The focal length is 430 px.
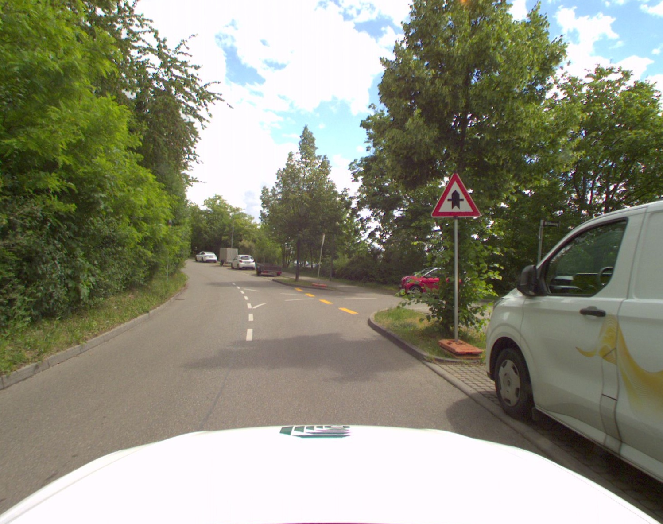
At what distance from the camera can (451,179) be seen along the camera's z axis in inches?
352

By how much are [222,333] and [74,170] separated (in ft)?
13.8

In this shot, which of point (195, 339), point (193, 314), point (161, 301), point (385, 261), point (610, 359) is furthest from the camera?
point (385, 261)

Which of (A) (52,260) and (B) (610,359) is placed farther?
(A) (52,260)

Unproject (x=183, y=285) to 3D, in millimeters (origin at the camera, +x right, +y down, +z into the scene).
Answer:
(-7659, 1155, 21661)

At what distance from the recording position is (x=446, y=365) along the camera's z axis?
6408mm

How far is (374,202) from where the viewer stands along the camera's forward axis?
2551cm

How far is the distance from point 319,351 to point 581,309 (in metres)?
4.77

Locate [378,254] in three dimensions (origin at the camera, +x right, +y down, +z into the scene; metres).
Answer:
(2.80, -0.45, 26.64)

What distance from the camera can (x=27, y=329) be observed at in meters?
6.48

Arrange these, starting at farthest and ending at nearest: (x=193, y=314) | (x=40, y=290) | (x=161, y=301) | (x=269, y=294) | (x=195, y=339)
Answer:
(x=269, y=294) → (x=161, y=301) → (x=193, y=314) → (x=195, y=339) → (x=40, y=290)

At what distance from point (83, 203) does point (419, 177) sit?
6.38 meters

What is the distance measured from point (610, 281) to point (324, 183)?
24.6 metres

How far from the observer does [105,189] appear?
7.34m

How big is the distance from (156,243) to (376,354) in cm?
1011

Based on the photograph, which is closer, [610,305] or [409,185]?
[610,305]

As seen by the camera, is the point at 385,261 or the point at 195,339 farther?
the point at 385,261

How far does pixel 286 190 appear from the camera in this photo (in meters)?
26.4

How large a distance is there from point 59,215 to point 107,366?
2651 millimetres

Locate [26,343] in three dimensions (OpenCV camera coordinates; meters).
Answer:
(-4.46, 1.18, 6.05)

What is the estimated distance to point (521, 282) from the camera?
3927mm

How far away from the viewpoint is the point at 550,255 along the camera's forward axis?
158 inches

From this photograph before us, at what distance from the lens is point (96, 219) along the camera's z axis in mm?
8070
